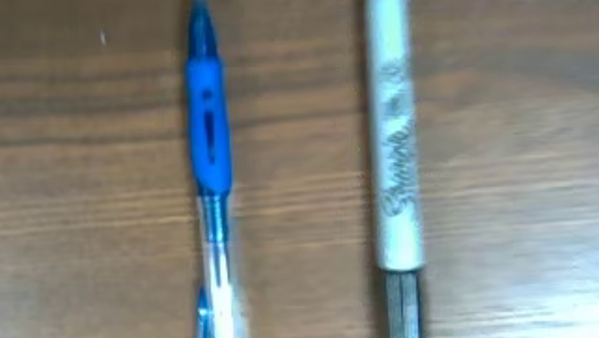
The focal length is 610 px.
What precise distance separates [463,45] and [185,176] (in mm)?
94

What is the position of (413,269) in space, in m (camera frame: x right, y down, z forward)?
(0.034, 0.030, 0.183)

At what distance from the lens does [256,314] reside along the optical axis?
199 millimetres

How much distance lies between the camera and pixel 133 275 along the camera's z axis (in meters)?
0.20

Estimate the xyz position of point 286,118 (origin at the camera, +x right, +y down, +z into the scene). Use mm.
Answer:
(-4, -15, 187)

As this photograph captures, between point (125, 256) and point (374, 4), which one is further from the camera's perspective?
point (125, 256)

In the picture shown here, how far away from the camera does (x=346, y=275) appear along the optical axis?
19.5 centimetres

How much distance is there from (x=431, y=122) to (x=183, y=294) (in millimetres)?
97

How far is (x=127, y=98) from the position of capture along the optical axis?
0.19 metres

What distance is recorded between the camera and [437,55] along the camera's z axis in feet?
0.60

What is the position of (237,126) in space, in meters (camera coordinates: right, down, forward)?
(-0.019, -0.013, 0.188)

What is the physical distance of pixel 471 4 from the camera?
0.18 meters

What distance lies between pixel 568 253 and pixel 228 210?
0.349 feet

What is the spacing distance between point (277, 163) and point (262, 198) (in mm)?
12

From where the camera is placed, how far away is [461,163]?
0.614ft

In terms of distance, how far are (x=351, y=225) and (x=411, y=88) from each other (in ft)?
0.15

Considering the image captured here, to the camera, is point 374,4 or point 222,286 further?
point 222,286

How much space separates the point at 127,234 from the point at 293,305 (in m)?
0.06

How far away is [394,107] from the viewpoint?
0.572 feet

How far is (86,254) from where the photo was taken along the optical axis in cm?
19.7
